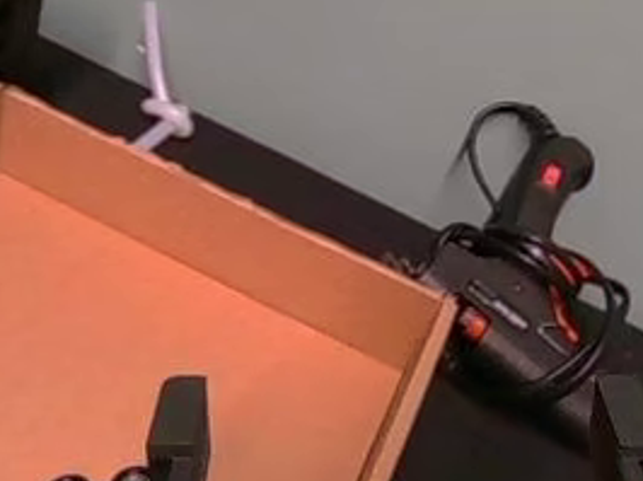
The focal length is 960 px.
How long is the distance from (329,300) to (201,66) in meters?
0.16

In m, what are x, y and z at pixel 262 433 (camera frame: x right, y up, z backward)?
(-0.020, -0.064, -0.331)

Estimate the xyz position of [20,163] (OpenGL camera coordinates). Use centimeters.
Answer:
(-12.2, 3.2, -39.2)

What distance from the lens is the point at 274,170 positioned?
456 millimetres

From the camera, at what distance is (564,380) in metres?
0.35

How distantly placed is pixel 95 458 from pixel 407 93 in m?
0.21

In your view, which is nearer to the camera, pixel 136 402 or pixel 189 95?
pixel 136 402

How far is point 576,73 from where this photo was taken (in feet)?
1.32

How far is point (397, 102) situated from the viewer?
17.26 inches

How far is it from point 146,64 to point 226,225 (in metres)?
0.15

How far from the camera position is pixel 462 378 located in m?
0.37

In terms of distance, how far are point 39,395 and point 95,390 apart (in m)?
0.02

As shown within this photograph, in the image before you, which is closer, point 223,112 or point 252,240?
point 252,240

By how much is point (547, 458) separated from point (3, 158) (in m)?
0.24

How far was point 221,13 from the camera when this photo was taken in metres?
0.45

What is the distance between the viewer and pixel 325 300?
36.9 centimetres

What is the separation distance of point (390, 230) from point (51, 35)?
0.21 meters

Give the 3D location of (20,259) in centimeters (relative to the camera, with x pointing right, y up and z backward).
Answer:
(-11.2, -0.6, -36.3)

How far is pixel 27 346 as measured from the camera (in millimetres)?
333

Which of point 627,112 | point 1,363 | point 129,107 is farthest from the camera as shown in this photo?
point 129,107

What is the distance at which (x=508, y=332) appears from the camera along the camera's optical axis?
1.177 feet

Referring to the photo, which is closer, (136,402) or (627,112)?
(136,402)

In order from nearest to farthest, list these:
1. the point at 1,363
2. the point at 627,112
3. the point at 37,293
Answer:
1. the point at 1,363
2. the point at 37,293
3. the point at 627,112
